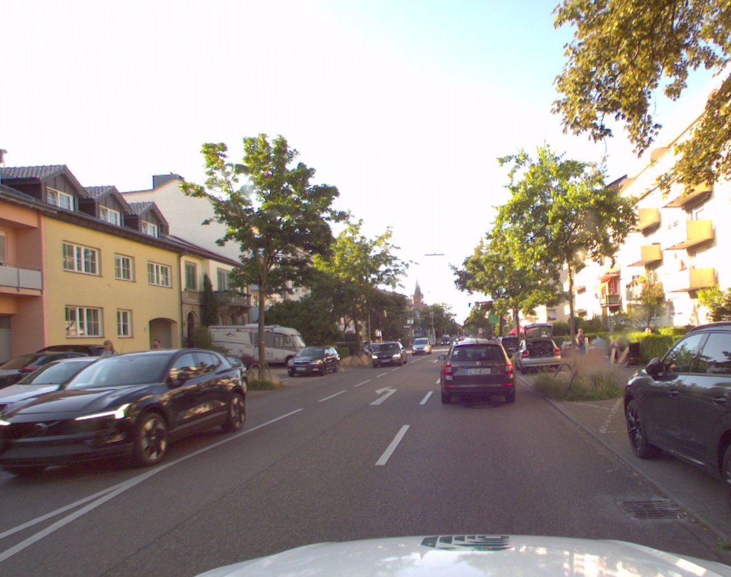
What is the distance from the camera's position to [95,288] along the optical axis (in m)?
29.7

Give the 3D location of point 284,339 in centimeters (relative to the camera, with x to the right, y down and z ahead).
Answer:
(-518, 349, 3762)

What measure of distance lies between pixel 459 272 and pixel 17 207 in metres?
29.1

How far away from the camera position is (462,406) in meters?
11.5

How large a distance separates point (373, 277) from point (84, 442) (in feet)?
110

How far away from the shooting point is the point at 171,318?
36327 millimetres

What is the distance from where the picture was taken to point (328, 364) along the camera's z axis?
28.1 metres

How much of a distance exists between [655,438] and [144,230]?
3523cm

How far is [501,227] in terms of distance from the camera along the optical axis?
1374 centimetres

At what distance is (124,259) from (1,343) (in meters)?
8.07

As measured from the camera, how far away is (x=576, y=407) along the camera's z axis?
1050 cm

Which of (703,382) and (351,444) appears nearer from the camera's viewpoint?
(703,382)

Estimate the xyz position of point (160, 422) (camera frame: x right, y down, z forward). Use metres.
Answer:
(-2.72, 1.84, 7.88)

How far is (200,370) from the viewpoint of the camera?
9863 mm

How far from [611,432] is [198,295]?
117ft

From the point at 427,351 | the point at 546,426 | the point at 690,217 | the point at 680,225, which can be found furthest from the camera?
the point at 427,351

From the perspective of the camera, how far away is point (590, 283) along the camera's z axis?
5623cm

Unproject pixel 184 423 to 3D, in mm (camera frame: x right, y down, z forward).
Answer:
(-2589, 1984, 8387)

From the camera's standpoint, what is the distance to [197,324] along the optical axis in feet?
130

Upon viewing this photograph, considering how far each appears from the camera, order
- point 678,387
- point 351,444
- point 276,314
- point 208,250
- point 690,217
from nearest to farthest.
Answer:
point 678,387
point 351,444
point 690,217
point 276,314
point 208,250

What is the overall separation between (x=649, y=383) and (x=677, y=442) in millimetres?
932

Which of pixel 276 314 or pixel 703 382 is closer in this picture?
pixel 703 382

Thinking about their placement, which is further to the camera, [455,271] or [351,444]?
[455,271]
